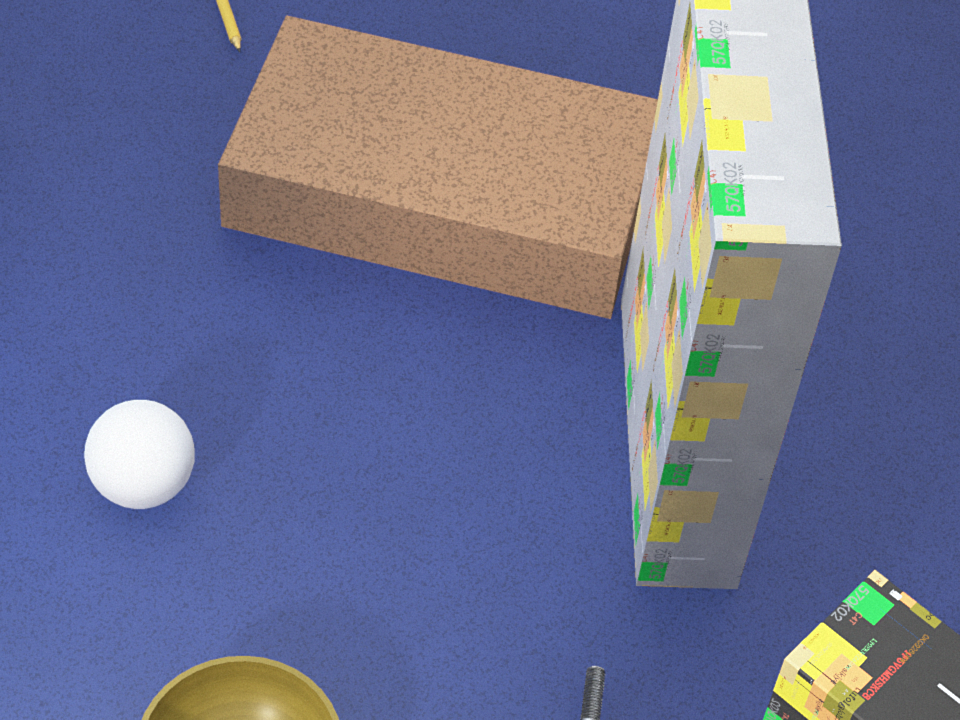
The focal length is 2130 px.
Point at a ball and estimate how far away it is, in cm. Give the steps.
Position in the image: (139, 454)
Edges: (101, 493), (177, 416)
Apparent span = √((177 − 101)² + (493 − 416)²) = 108 px
True span ≈ 5.5 cm
Distance from the camera = focal length × true span ÷ apparent span = 2130 × 5.5 ÷ 108 = 108.5 cm
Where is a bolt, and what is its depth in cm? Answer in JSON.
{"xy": [593, 693], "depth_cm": 105.6}
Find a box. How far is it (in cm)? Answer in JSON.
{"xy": [723, 282], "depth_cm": 91.6}
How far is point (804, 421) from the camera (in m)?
1.187
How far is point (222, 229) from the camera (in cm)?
124.6
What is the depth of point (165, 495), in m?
1.099
